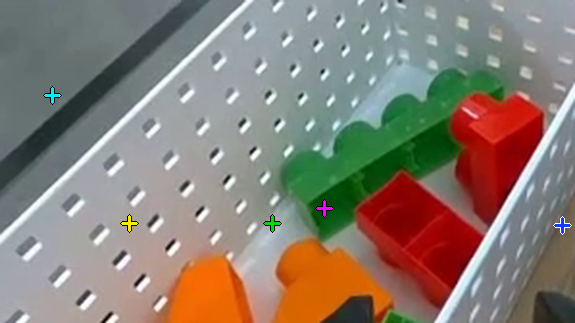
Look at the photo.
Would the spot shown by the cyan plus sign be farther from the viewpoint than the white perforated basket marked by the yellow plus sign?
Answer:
yes
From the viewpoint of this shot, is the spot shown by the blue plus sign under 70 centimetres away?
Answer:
yes
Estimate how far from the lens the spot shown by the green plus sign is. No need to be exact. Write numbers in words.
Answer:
thirty-four centimetres
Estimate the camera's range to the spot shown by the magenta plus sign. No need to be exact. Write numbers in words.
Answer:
thirty-one centimetres
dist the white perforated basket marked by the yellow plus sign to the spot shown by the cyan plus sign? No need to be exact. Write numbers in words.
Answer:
one hundred sixty-four centimetres
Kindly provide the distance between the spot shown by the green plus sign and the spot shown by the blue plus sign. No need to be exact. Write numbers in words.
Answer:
fifteen centimetres
